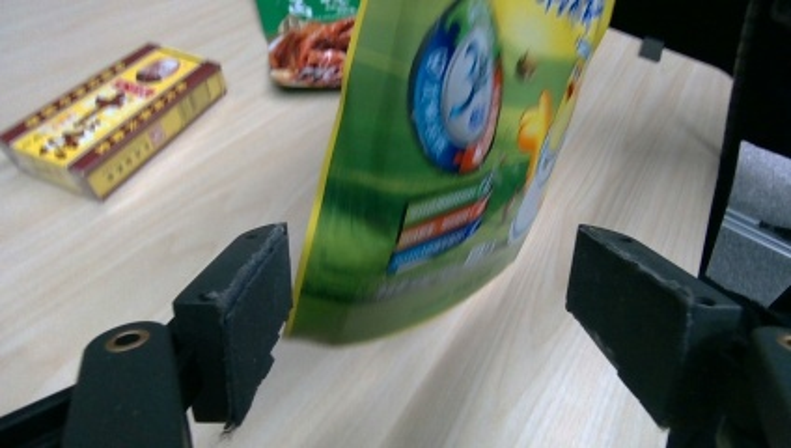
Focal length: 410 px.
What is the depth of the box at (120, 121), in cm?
24.3
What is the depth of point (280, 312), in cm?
8.9
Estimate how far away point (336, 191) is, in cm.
9.7
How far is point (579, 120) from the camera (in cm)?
32.5
